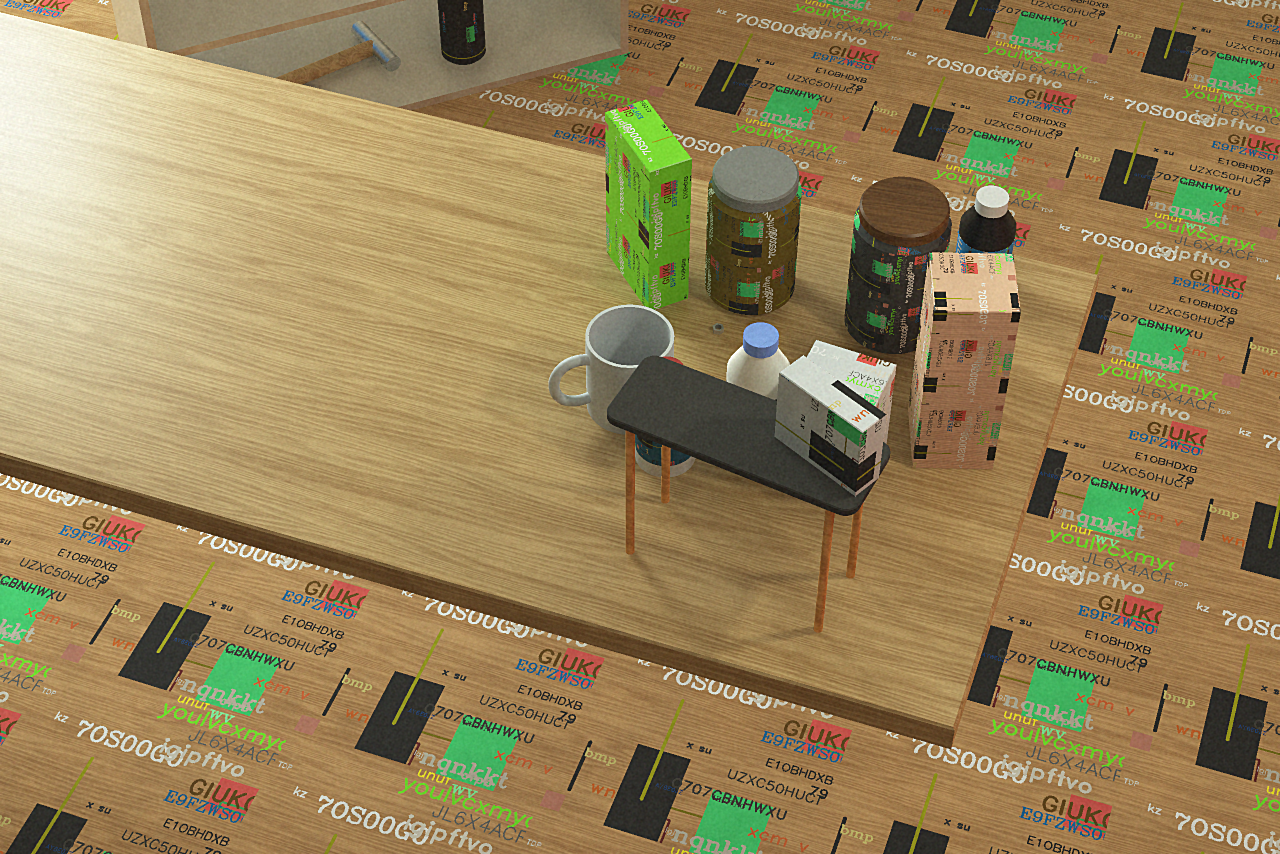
> Quick one: depth of the box near (x=963, y=359)? Answer in a sentence.
The box near (x=963, y=359) sits 6.2 ft from the camera.
> Please report the distance between the lens and the mug near (x=610, y=348). Answer in a sentence.
The depth of the mug near (x=610, y=348) is 6.7 ft.
> Quick one: depth of the point at (x=868, y=303)? Answer in a sentence.
The depth of the point at (x=868, y=303) is 6.8 ft.
> Would you say the point at (x=293, y=50) or the point at (x=780, y=262) is farther from the camera? Answer in a sentence.
Of the point at (x=293, y=50) and the point at (x=780, y=262), the more remote from the camera is the point at (x=293, y=50).
> What distance is there between the box near (x=963, y=359) and the jar near (x=893, y=261)? Answer in a sentence.
Measured in 3D, the distance from the box near (x=963, y=359) to the jar near (x=893, y=261) is 0.5 ft.
> Is the jar near (x=893, y=261) less than 10 ft from the camera?
Yes.
> Would you say the point at (x=1063, y=423) sits under 6.7 ft away from the camera?
No.
> Find out if the point at (x=340, y=67) is farther than 6 ft from the camera
Yes.
